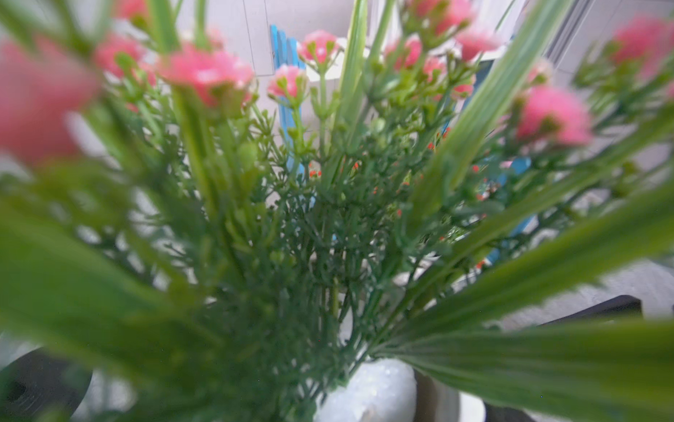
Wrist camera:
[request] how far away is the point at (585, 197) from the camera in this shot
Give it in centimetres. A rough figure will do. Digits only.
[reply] 5
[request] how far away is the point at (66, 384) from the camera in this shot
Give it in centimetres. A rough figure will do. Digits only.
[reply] 26
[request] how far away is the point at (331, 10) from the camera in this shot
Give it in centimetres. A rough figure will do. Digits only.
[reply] 47
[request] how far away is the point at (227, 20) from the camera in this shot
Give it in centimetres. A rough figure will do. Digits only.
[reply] 44
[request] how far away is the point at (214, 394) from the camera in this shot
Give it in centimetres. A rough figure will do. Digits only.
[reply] 7
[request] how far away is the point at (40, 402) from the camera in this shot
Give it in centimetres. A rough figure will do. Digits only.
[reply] 24
